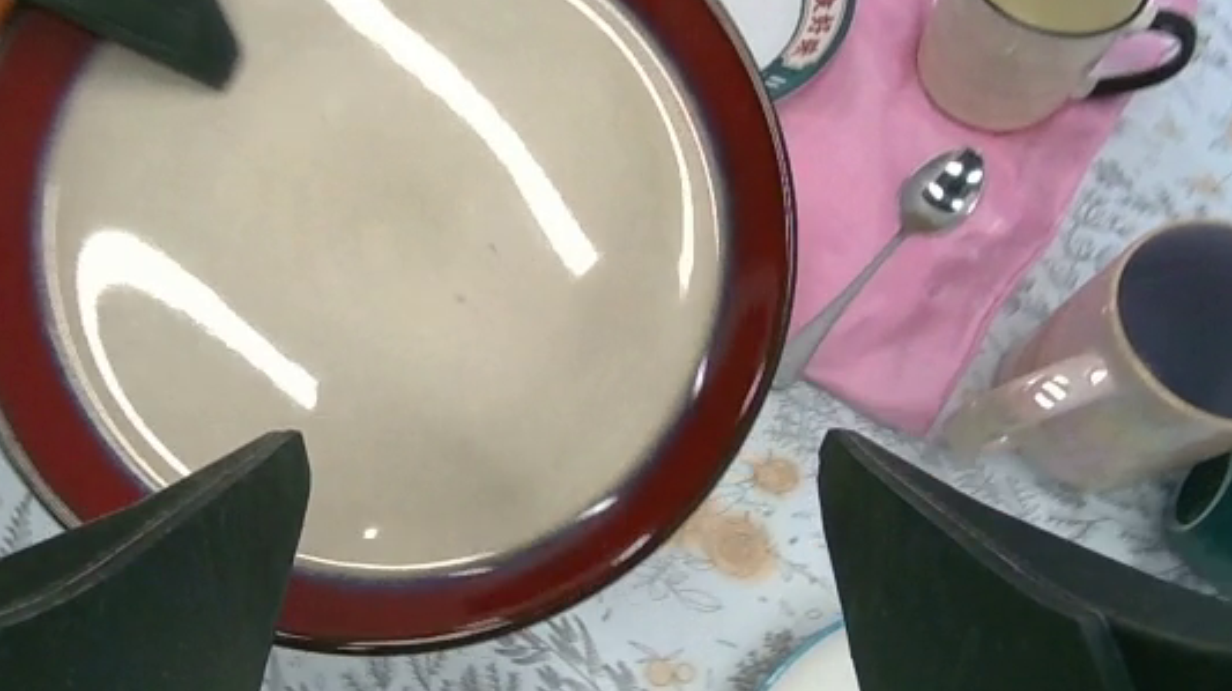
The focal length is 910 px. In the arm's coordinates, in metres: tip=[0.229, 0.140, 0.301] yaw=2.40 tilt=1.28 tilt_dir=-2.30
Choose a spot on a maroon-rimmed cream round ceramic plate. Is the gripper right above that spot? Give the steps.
Maroon-rimmed cream round ceramic plate: at (468, 243)
Where the gripper would land: (573, 545)
Offset right in the picture ≈ -0.027 m
Offset up in the picture ≈ 0.072 m
Picture right, in the arm's axes = (cos(yaw), sin(yaw)) = (cos(2.40), sin(2.40)) = (-0.737, 0.675)
Picture up, in the arm's axes = (-sin(yaw), cos(yaw)) = (-0.675, -0.737)
Move = offset right · picture right + offset up · picture up = -0.027 · (-0.737, 0.675) + 0.072 · (-0.675, -0.737) = (-0.029, -0.071) m
Goal = tip + move = (0.229, 0.140) + (-0.029, -0.071) = (0.200, 0.069) m
Length of the move = √((-0.029)² + (-0.071)²) = 0.077 m
Lined up (within 0.02 m)? 0.077 ≥ 0.02, so no
